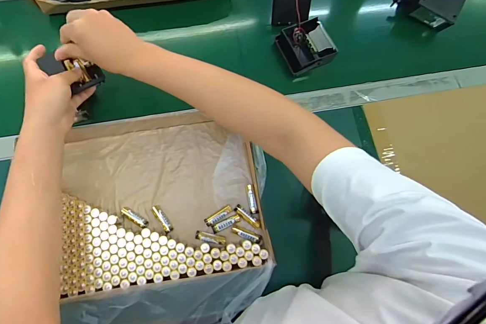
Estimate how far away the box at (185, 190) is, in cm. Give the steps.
Edges: (63, 247), (272, 247)
Actual span ≈ 34.4 cm
Span in the image = 272 − 63 = 209 px
Focal length ≈ 300 px
Depth = focal length × actual span / span in the image = 300 × 34.4 / 209 = 49.4 cm
